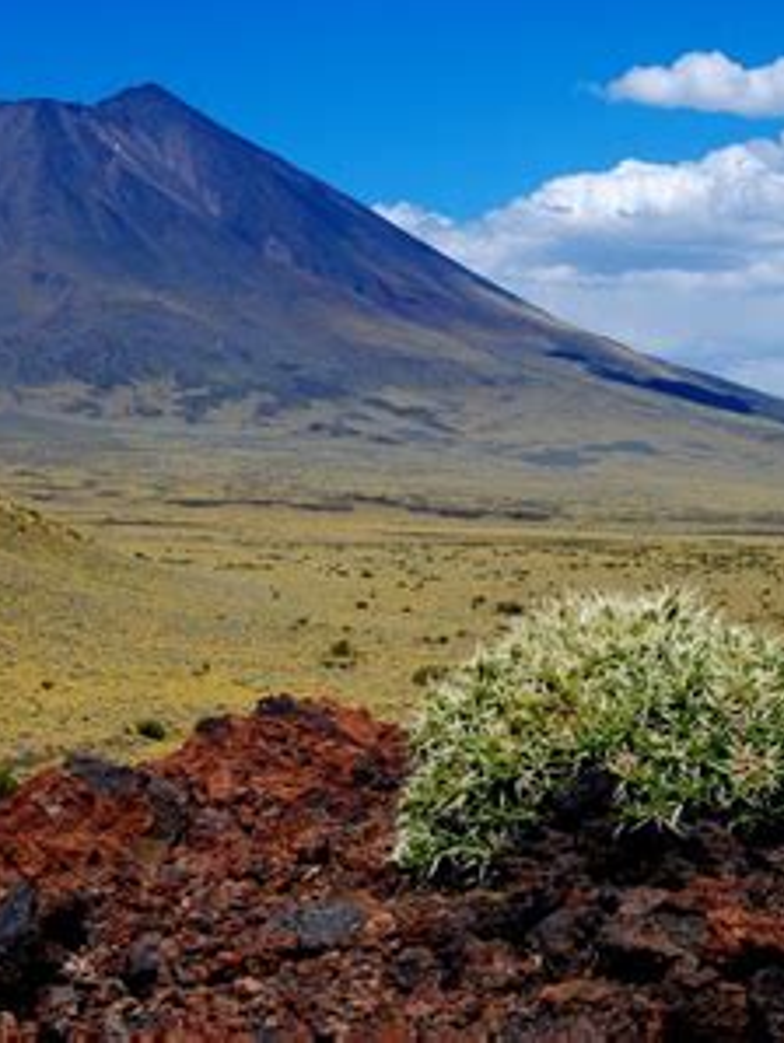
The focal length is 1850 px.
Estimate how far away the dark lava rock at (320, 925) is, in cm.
825.0
